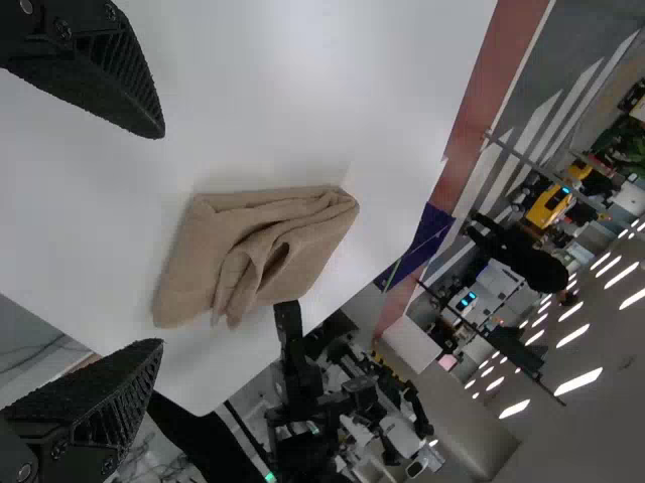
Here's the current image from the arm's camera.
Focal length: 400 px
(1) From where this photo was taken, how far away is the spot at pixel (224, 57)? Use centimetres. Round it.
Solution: Somewhere near 28cm.
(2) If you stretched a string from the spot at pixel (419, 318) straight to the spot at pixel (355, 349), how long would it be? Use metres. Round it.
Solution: Straight line: 5.02m.
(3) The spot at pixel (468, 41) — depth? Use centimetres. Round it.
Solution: Close to 50cm.
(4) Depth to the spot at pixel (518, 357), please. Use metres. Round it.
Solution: 4.93m, roughly.
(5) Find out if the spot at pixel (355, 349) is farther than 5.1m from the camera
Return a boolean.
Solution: False
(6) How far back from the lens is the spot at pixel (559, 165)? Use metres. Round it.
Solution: Around 7.15m.
